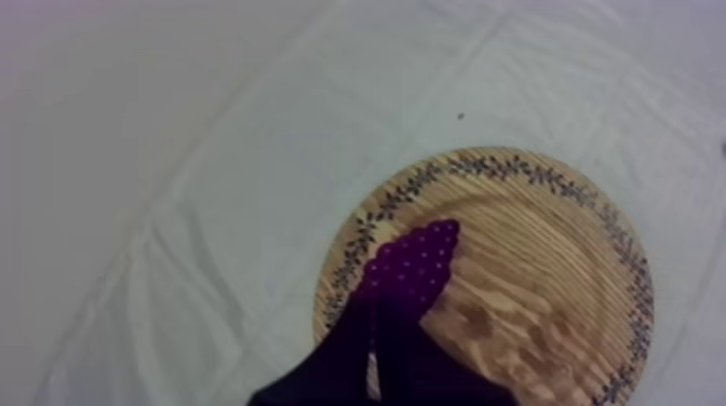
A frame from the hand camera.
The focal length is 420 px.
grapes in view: yes
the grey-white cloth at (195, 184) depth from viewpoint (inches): 20.1
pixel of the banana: not in frame
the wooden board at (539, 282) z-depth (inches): 14.3
